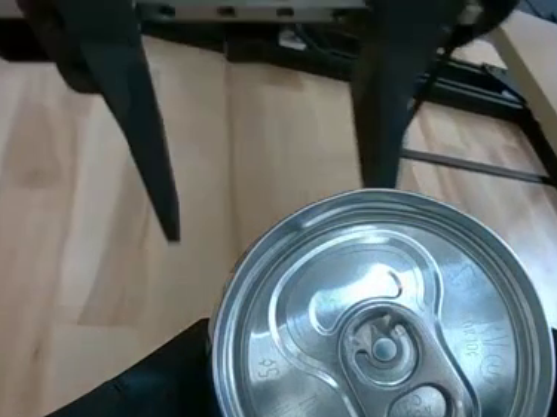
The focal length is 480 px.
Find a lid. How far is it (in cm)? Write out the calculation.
Position in the image: (382, 342)
Edges: (214, 361), (551, 361)
Size in pixels = 551 - 214 = 337 px
Real size ~ 5.4 cm
Distance = focal length * real size / size in pixels = 480 * 5.4 / 337 = 7.7 cm
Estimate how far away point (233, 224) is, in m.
0.326
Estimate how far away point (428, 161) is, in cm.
45.6
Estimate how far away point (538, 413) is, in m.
0.076
